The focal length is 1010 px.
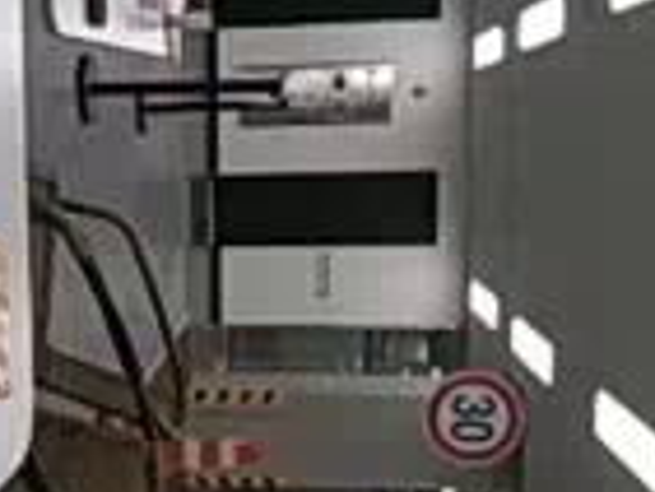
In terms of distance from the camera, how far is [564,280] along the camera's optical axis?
7.01 meters

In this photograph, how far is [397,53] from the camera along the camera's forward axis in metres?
10.31

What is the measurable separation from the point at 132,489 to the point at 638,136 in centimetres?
458.3

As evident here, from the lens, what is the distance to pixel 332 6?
1024.4cm

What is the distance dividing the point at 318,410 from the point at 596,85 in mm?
3385

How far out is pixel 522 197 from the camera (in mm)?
8141

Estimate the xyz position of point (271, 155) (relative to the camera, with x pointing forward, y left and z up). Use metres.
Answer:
(10.417, 0.609, 0.918)

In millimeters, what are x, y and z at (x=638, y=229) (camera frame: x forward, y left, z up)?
(5621, -1547, 75)

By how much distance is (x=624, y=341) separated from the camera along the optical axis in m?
5.82

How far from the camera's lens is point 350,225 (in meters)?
10.53

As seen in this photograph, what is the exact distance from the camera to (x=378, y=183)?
10476mm

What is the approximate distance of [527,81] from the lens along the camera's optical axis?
8.08 metres

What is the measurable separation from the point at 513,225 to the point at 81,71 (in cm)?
448.9

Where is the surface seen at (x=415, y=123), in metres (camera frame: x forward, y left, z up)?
(10.394, -0.802, 1.206)

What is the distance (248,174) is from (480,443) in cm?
586.8

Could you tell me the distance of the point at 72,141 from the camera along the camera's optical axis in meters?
4.87
